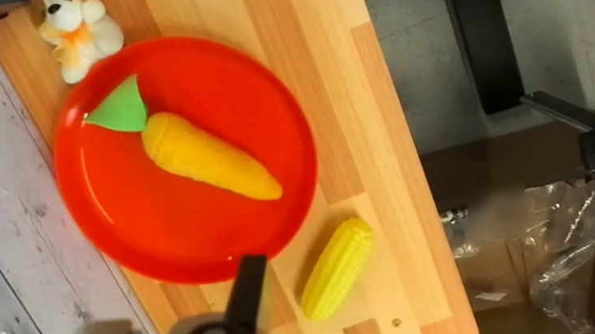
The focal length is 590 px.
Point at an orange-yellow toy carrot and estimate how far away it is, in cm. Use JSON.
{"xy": [207, 160], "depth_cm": 40.2}
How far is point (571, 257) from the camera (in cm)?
109.5
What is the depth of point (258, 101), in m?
0.419
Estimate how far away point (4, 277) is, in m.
0.343
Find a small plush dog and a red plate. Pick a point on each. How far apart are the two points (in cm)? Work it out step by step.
Small plush dog: pixel (77, 22), depth ≈ 36.8 cm
Red plate: pixel (178, 227), depth ≈ 44.9 cm
Offset in the image plane ≈ 13.6 cm
Depth offset = 44.9 − 36.8 = 8.1 cm
Distance = √(offset in the image plane² + depth offset²) = √(13.6² + 8.1²) = 15.8 cm
